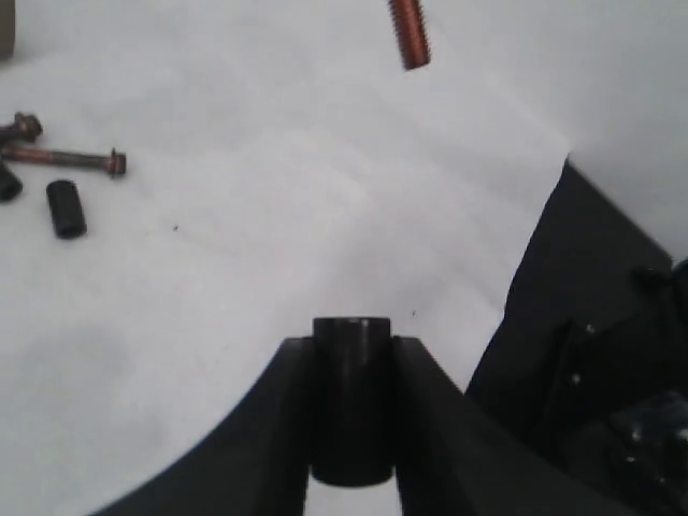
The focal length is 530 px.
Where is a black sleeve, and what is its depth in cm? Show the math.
Location: (352, 431)
Endpoints: (351, 487), (353, 317)
Span in pixels = √((353 - 351)² + (487 - 317)²) = 170 px
True span ≈ 3.2 cm
Distance from the camera = focal length × true span / span in pixels = 530 × 3.2 / 170 = 10.0 cm
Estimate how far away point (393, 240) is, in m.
0.48
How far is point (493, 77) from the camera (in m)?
0.75
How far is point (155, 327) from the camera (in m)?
0.34
